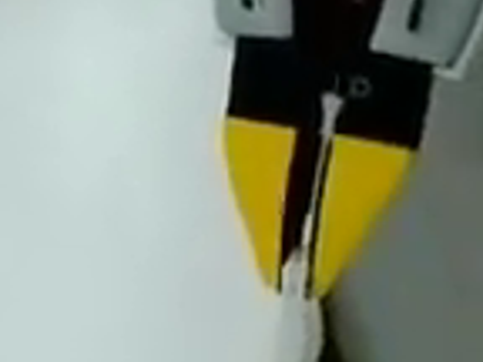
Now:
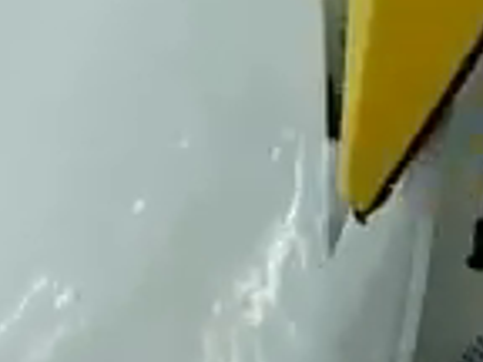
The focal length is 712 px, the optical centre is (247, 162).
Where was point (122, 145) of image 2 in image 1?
[127, 334]
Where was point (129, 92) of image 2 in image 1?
[126, 290]
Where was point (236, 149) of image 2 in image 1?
[221, 319]
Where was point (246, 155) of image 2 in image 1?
[230, 323]
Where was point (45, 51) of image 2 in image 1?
[53, 269]
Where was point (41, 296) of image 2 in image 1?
out of view
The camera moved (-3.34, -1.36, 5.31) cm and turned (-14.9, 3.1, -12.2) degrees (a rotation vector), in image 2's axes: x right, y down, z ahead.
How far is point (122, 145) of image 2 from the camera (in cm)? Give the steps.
Same point in image 1: (127, 334)
Lens distortion: too large to triangulate
Estimated depth ≈ 29.3 cm
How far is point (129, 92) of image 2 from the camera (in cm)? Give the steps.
Same point in image 1: (126, 290)
Lens distortion: small
With the camera's turn undone = (126, 290) rotated by (14.9, -3.1, 12.2) degrees = (82, 72)
Disparity in x = 82 − 129 = -47 px
Pixels from centre = 82 − 247 = -165 px
Depth = (focal length × move right − pixels from centre × move ahead) / disparity = (712 × (-3.34) − (-165) × 5.31) / (-47) = (-2378.08 − (-876.15)) / (-47) = -1501.93 / (-47) = 32.0 cm
